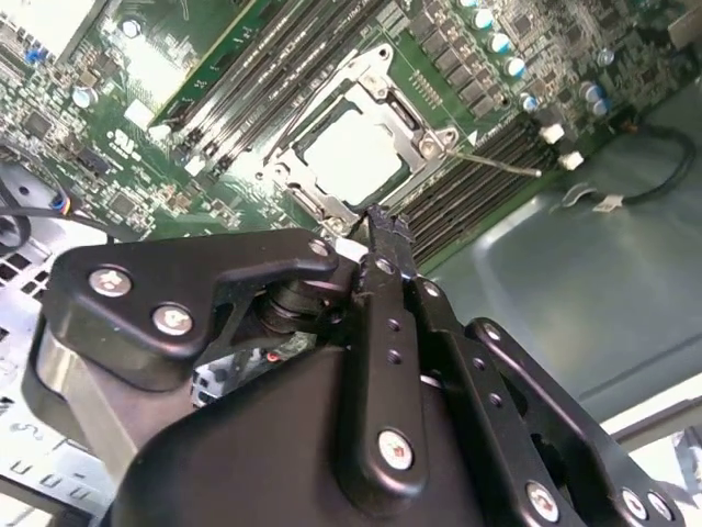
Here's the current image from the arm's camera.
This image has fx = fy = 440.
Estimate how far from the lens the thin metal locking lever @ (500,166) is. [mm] Maybe 244 mm.
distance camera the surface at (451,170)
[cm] The surface at (451,170) sits about 24.9 cm away.
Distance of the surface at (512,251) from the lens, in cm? Its depth is about 24.7 cm.
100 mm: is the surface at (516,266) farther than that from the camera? Yes
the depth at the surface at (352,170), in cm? Roughly 24.1 cm.
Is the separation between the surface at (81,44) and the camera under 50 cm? Yes
